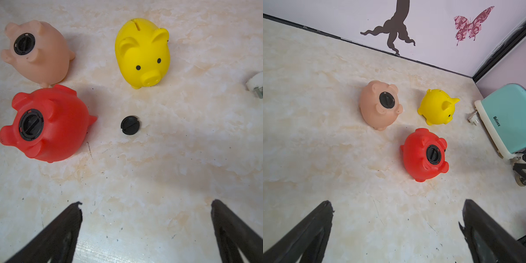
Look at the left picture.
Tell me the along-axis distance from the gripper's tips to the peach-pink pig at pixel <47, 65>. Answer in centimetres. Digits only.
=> 24.0
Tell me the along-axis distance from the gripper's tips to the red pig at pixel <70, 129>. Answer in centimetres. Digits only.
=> 13.6
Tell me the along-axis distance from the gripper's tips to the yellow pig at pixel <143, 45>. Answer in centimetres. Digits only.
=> 19.8
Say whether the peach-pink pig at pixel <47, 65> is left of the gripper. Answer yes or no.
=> yes
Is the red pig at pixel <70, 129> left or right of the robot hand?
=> left
